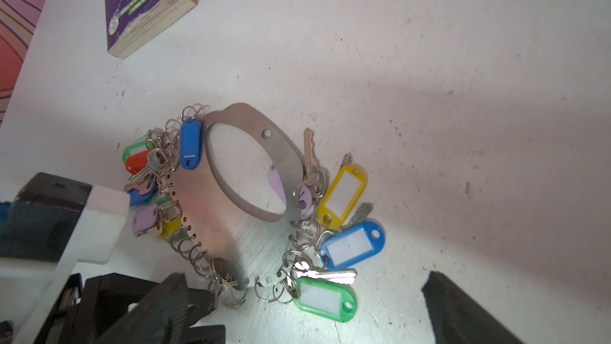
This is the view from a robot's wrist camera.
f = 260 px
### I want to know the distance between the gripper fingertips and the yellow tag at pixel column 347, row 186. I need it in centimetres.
Approximately 10.8 centimetres.

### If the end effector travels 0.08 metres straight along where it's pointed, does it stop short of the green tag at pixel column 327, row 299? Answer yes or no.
No.

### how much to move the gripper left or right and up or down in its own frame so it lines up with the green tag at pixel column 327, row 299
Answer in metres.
Right: 0.019 metres; down: 0.093 metres.

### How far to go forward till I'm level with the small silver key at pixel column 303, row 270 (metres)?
Approximately 0.073 metres.

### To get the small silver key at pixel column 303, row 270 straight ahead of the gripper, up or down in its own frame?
Down.

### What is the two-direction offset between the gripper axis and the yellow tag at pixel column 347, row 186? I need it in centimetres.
Right: 3.5 centimetres; down: 3.0 centimetres.

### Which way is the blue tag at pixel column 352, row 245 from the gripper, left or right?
Right.

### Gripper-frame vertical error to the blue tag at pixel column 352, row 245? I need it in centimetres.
Down: 6.0 centimetres.

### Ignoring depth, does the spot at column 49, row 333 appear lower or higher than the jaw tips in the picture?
Lower.

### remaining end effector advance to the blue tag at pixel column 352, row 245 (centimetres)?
Approximately 7.1 centimetres.

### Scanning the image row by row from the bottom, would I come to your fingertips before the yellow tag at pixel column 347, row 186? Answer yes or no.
Yes.

